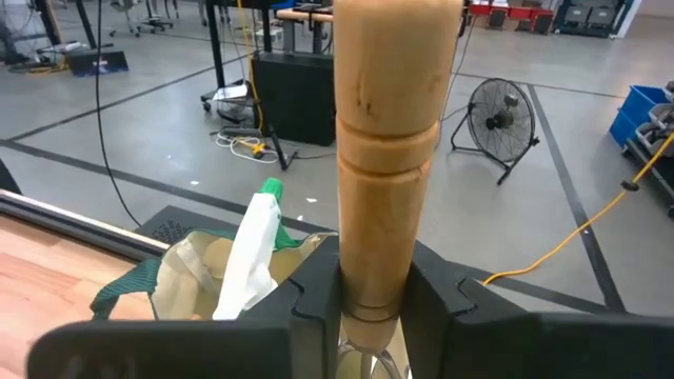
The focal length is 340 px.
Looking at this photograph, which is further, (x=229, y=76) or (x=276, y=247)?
(x=229, y=76)

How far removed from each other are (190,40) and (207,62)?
136.5 centimetres

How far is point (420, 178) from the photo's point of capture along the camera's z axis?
0.063m

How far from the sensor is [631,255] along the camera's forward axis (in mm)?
1717

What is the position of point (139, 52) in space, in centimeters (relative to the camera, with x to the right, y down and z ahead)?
(-268.6, -193.6, 464.3)

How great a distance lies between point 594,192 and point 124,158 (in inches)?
124.37

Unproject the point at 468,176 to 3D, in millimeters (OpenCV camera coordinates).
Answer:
(904, -109, 2297)

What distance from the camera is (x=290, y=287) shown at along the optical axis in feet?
0.227

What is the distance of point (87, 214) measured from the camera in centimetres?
180.6

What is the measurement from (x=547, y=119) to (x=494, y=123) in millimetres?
1347

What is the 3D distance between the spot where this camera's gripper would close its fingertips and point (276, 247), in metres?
0.129

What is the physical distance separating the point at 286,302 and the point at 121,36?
660.0 centimetres

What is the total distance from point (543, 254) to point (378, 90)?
197.2 cm

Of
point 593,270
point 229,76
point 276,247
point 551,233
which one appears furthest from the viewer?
point 229,76

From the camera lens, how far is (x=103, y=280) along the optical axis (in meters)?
0.366

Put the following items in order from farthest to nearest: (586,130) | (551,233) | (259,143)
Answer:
(586,130) > (259,143) > (551,233)

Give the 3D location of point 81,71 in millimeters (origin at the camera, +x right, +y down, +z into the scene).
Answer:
(-2856, -1372, 3799)

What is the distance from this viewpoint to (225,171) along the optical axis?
2.229 metres

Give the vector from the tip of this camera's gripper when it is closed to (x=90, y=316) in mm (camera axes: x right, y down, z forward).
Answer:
(-250, 103, 220)

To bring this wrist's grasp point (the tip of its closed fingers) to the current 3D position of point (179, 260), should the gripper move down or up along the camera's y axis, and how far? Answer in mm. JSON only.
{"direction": "down", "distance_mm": 24}

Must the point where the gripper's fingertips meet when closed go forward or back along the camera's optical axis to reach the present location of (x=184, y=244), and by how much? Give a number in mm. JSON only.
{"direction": "forward", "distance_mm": 107}

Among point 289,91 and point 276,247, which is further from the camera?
point 289,91

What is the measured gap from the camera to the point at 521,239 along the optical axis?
5.825 feet

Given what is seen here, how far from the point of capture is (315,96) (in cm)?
236.1

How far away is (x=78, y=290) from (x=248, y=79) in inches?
124.87

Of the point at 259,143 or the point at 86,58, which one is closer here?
the point at 259,143

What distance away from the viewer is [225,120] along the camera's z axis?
9.448ft
